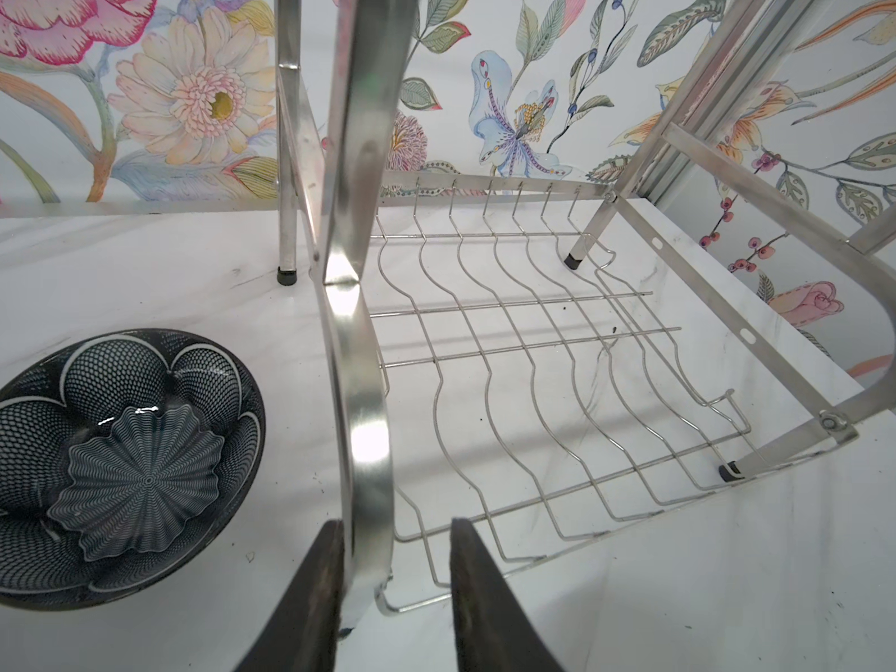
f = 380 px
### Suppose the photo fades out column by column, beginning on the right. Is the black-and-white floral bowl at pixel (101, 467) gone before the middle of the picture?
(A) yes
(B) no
B

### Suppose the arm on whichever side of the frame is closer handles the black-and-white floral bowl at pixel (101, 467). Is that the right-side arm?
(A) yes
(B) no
B

